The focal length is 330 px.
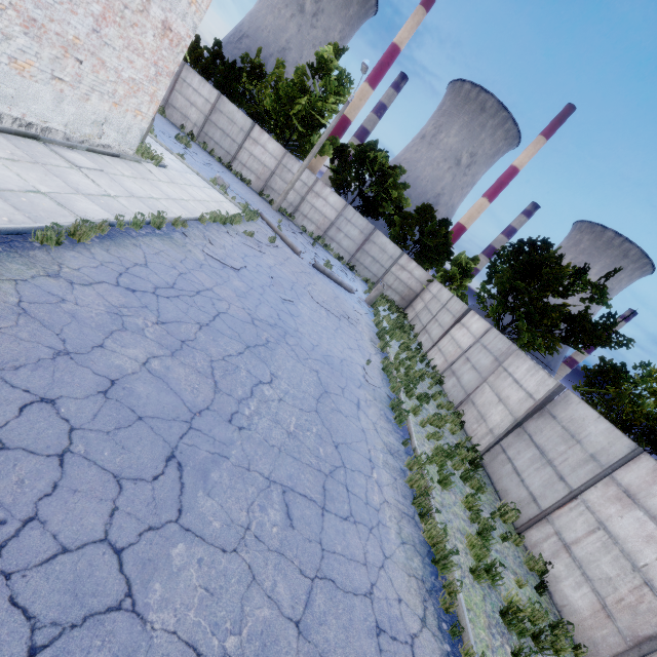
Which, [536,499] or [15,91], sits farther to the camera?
[536,499]

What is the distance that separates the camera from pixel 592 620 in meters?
6.66

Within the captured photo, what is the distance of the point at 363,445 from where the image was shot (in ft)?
23.6

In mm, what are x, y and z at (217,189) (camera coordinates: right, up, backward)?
(-5621, 7020, -16578)

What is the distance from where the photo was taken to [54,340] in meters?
4.16

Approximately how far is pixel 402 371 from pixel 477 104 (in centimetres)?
9211

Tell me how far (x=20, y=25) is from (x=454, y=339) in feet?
61.2

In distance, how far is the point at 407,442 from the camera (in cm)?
841

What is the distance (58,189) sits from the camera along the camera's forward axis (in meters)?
6.90

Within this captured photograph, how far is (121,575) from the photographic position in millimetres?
2852

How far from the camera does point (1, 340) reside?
3.71 meters

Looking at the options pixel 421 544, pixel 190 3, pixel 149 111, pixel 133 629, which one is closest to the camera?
pixel 133 629

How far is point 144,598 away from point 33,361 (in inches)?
111

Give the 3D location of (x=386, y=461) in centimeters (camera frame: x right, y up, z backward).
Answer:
(129, -295, -729)

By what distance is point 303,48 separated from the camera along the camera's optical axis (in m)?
77.3

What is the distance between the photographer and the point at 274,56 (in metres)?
76.1

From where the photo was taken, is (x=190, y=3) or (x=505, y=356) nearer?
(x=190, y=3)

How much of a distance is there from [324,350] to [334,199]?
1864cm

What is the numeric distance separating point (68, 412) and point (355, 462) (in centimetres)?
476

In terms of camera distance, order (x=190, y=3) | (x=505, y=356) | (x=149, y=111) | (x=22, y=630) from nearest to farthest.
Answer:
(x=22, y=630) → (x=190, y=3) → (x=149, y=111) → (x=505, y=356)

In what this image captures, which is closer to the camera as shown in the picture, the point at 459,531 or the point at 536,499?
the point at 459,531

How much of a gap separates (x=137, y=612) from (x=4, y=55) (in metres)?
9.80

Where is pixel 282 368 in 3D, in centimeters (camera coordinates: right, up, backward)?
(-103, -89, -741)
